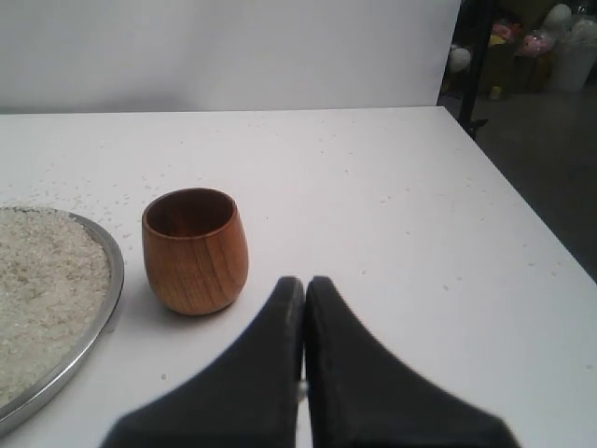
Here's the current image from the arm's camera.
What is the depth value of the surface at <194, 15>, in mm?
Close to 641mm.

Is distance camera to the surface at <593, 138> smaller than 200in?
yes

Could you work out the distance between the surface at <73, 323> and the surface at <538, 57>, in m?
Around 3.432m.

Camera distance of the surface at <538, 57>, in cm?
I'd estimate 307.2cm.

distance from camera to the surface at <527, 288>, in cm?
Its depth is about 38.6cm.

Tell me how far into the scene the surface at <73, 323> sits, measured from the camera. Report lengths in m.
I'd say 0.316m.

